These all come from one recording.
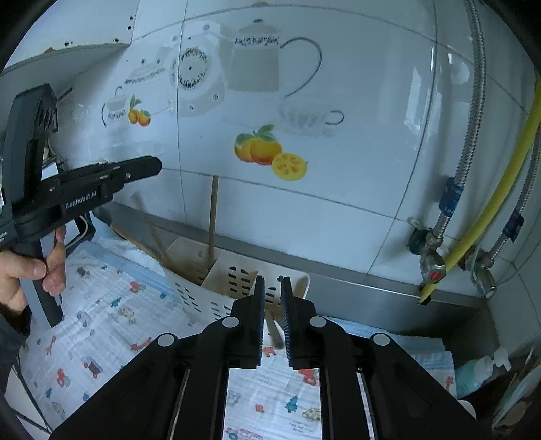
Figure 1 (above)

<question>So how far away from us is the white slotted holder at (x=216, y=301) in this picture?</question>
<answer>24.1 cm</answer>
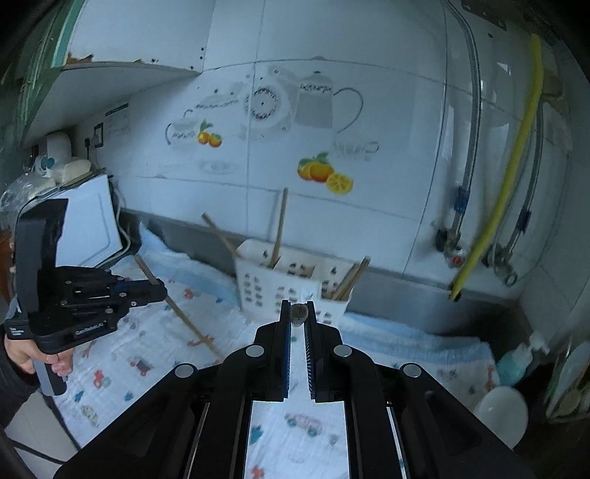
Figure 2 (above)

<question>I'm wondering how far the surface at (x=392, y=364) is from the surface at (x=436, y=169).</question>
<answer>34.5 cm</answer>
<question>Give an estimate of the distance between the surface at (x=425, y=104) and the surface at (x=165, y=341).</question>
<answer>60.0 cm</answer>
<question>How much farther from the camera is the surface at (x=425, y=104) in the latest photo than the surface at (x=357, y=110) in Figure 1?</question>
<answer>6.7 cm</answer>
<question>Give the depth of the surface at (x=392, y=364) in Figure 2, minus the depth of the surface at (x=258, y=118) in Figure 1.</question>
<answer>11.6 cm</answer>
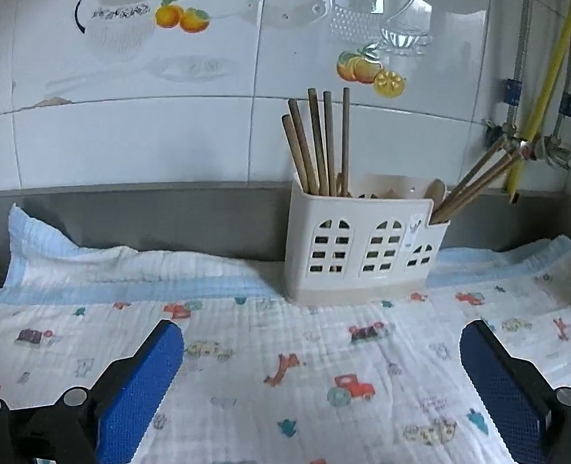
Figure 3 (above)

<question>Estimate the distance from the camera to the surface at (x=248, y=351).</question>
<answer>33.1 cm</answer>
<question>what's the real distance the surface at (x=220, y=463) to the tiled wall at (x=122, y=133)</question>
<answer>36.6 cm</answer>
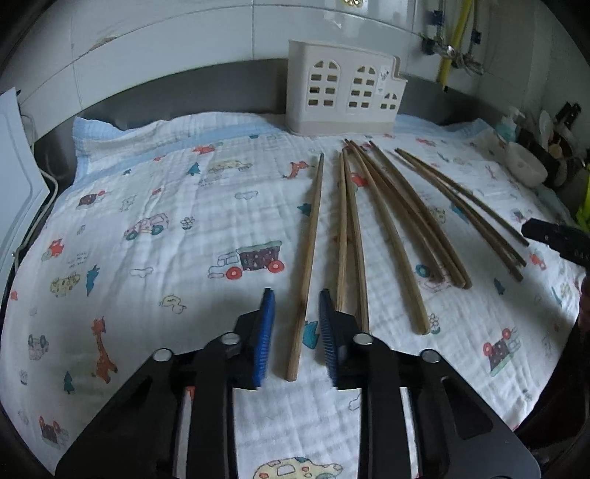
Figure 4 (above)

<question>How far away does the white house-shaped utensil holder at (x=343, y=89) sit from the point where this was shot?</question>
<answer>26.3 cm</answer>
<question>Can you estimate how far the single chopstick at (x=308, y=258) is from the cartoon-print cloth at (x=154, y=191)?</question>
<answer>18.7 cm</answer>
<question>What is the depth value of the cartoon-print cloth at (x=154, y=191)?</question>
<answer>21.6 cm</answer>
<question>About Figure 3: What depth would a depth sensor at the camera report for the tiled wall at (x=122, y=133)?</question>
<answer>37.9 cm</answer>
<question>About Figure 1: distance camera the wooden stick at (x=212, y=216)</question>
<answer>25.7 cm</answer>
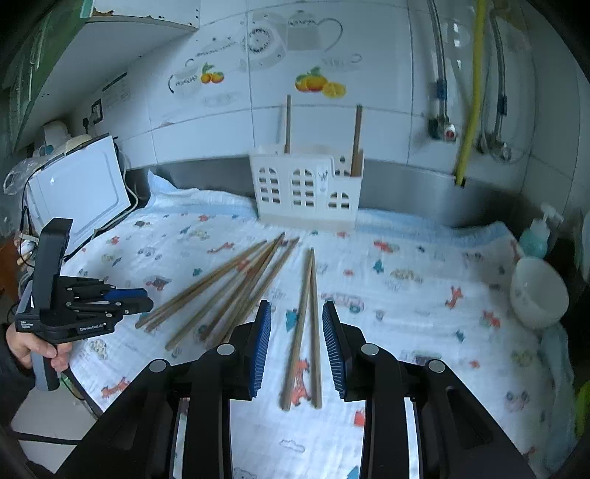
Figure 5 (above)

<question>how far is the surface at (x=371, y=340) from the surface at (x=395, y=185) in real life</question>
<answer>31.7 cm</answer>
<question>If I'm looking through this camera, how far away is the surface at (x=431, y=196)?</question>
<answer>39.9 cm</answer>
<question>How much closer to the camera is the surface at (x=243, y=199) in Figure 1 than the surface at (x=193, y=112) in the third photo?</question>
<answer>8.4 cm</answer>
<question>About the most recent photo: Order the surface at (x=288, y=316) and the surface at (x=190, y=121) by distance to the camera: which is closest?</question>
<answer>The surface at (x=288, y=316)</answer>
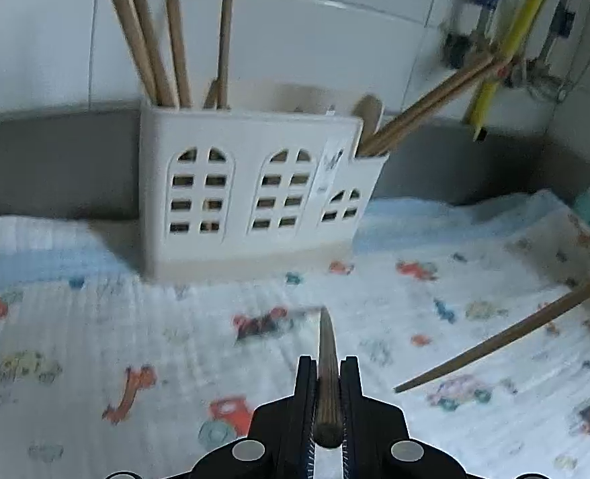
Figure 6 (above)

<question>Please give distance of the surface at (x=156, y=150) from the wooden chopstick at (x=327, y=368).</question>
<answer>18.5 cm</answer>
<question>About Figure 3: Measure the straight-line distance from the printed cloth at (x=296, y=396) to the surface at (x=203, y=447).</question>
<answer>9.6 cm</answer>
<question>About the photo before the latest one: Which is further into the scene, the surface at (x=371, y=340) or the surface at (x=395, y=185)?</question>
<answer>The surface at (x=395, y=185)</answer>
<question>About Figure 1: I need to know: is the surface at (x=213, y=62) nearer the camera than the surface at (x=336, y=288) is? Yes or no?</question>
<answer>Yes</answer>
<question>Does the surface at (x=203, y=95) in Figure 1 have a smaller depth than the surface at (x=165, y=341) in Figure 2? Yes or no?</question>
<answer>Yes</answer>
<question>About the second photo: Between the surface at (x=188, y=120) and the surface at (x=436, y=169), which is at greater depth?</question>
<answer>The surface at (x=188, y=120)</answer>
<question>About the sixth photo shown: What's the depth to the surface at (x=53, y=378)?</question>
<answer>21.9 cm</answer>
